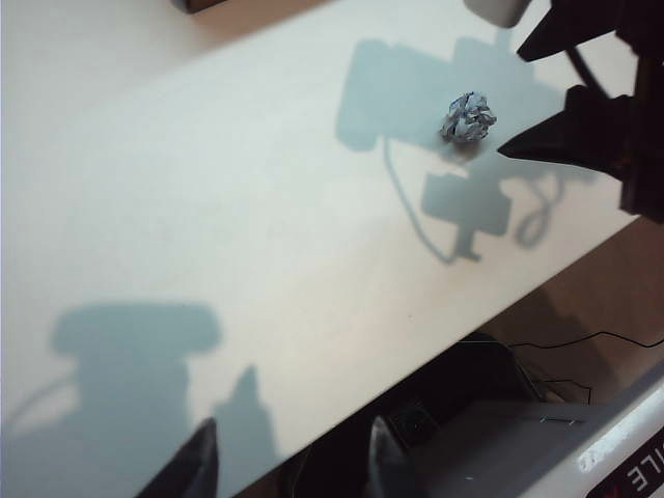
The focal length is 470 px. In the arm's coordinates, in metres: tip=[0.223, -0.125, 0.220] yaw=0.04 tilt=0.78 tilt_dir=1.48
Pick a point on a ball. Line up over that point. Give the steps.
Ball: at (469, 116)
Spot straight below the gripper: (278, 395)
Gap right in the image ≈ 0.121 m
Gap up in the image ≈ 0.188 m
Image right, in the arm's axes = (cos(yaw), sin(yaw)) = (cos(0.04), sin(0.04)) = (0.999, 0.040)
Image up, in the arm's axes = (-sin(yaw), cos(yaw)) = (-0.040, 0.999)
Move = gap right · image right + gap up · image up = 0.121 · (0.999, 0.040) + 0.188 · (-0.040, 0.999) = (0.113, 0.193) m
Goal = tip + move = (0.223, -0.125) + (0.113, 0.193) = (0.336, 0.068) m
Length of the move = √(0.113² + 0.193²) = 0.224 m
Lined up before moving (within 0.02 m)? 0.224 ≥ 0.02, so no
